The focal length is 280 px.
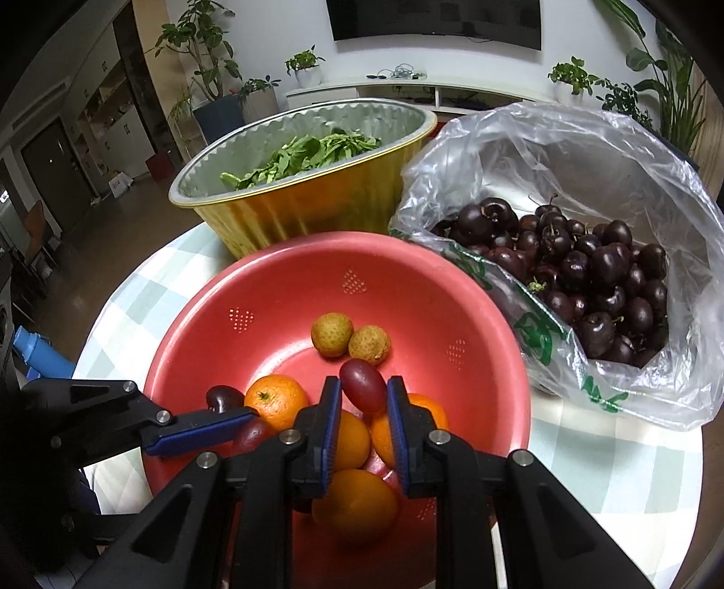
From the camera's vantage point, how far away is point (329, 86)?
1.32 m

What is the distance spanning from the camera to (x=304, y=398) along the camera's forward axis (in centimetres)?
15.0

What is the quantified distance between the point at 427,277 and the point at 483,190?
12.3 centimetres

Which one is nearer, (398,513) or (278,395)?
(398,513)

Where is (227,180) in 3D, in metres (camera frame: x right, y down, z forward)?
(-0.153, -0.151, 0.260)

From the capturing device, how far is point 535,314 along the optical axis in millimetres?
113

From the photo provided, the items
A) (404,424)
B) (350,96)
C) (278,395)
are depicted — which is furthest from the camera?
(350,96)

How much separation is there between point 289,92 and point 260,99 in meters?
0.21

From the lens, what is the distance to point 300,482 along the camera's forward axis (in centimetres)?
6.2

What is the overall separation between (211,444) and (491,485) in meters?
0.12

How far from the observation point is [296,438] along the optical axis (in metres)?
0.07

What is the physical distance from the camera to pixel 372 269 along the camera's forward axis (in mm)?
168

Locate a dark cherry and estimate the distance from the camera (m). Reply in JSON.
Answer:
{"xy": [224, 398], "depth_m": 0.142}

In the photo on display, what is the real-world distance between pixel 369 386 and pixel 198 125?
259.1cm

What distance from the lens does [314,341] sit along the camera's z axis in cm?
17.4

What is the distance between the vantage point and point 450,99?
1.34 metres

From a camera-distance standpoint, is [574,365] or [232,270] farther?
[232,270]

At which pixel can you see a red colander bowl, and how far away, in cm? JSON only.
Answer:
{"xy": [480, 317], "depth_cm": 12.3}

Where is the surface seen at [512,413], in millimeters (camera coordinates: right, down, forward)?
(60, 40, 95)
